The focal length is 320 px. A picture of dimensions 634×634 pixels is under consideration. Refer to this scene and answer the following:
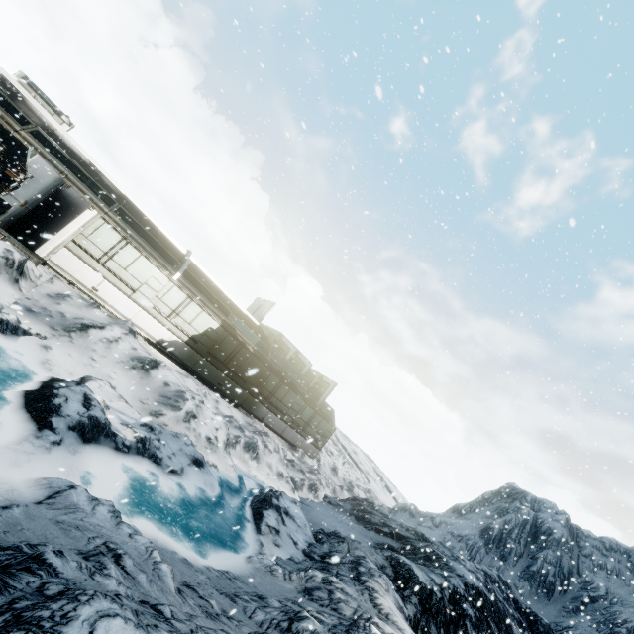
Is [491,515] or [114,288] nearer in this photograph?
[114,288]

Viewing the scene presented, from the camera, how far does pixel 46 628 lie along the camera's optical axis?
1.57m

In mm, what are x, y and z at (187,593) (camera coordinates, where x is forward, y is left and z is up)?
(3854, 1572, -3366)

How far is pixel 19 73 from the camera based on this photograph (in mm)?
14828

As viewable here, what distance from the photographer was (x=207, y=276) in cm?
1828

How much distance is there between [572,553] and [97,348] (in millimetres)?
35591

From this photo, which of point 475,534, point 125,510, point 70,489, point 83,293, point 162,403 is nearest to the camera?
point 70,489

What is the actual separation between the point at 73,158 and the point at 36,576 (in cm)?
1681

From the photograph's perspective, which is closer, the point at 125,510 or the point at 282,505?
the point at 125,510

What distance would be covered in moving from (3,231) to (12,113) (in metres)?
8.24

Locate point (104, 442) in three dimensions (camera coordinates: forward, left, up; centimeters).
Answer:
(635, 425, -251)

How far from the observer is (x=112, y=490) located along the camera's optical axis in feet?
18.5

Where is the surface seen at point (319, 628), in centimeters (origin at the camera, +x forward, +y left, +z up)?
(416, -3, -409)

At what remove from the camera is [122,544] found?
12.9 feet

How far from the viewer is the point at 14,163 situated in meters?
17.1

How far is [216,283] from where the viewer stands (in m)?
18.9

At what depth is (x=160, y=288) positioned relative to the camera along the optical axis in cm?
1445

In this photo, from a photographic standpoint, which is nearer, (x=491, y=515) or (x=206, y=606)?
(x=206, y=606)

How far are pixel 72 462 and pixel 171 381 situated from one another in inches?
253

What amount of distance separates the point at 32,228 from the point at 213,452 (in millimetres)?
10723

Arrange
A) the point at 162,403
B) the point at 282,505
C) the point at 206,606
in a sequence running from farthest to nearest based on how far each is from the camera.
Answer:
1. the point at 282,505
2. the point at 162,403
3. the point at 206,606

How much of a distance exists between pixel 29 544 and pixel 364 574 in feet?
24.1

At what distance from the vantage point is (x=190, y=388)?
13398 millimetres
